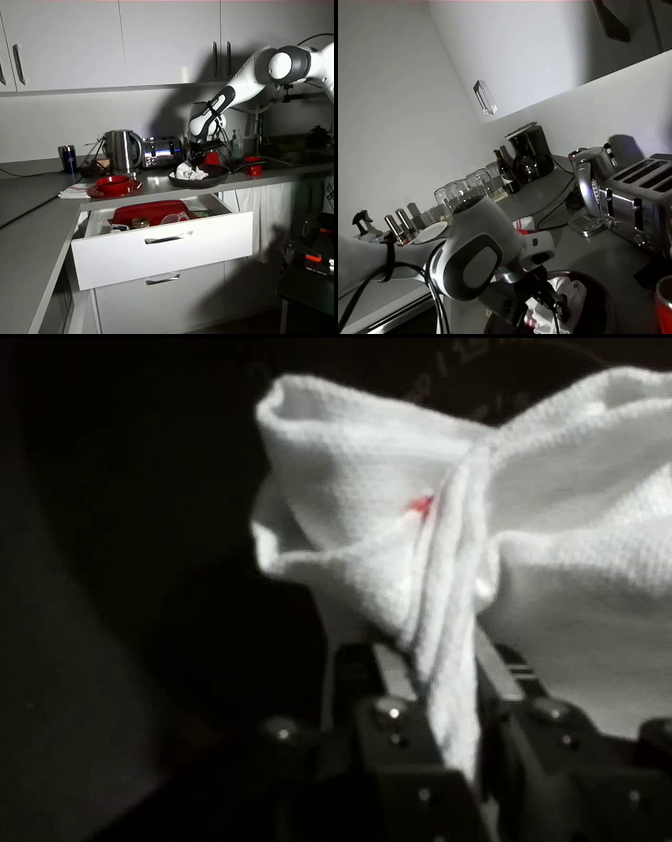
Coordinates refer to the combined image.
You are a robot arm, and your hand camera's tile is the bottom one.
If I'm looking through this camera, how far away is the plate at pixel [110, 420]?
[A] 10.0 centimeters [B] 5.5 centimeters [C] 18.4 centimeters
[C]
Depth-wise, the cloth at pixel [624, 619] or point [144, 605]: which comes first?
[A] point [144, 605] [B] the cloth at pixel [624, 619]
[B]
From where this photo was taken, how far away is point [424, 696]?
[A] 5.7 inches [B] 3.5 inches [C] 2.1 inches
[A]
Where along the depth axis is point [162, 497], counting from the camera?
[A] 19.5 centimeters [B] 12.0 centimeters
[A]
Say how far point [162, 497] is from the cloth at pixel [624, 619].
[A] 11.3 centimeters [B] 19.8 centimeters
[A]
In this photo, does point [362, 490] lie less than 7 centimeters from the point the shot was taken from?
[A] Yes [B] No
[B]
